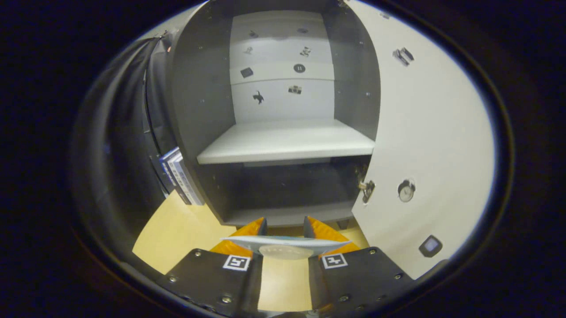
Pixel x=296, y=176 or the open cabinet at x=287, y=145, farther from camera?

pixel x=296, y=176

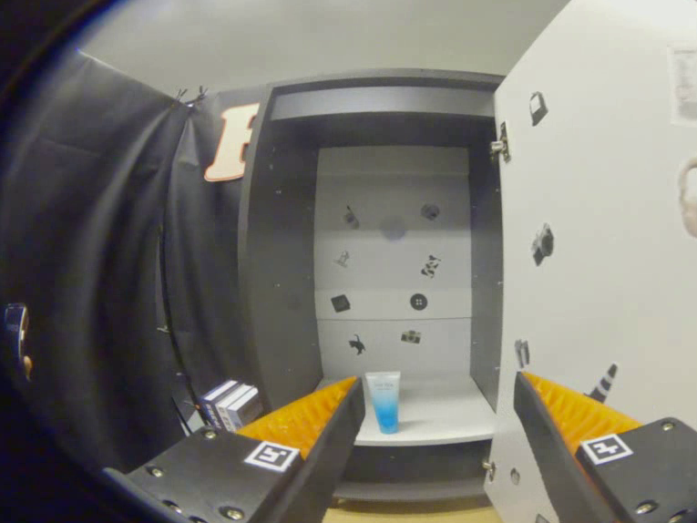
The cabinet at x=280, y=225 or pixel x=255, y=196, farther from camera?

cabinet at x=280, y=225

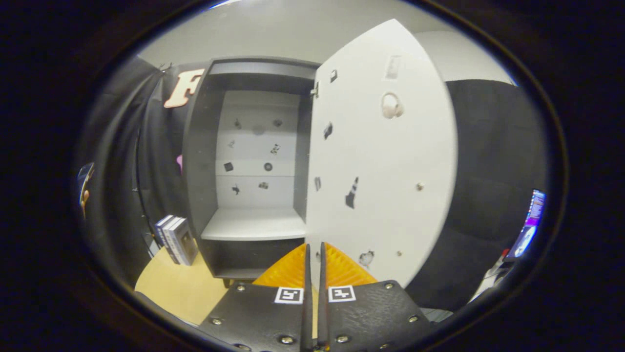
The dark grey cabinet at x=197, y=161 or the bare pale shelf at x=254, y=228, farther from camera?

bare pale shelf

